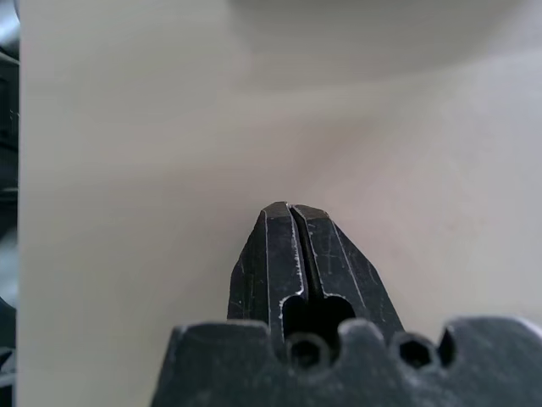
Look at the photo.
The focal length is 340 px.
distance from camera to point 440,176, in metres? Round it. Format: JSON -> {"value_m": 0.11}
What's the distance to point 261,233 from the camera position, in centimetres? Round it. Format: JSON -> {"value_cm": 8}
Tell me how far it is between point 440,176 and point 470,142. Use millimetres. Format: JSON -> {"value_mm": 17}
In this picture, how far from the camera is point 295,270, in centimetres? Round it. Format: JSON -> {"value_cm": 7}
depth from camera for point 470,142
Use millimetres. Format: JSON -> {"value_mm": 109}
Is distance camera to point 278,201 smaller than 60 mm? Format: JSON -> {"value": false}
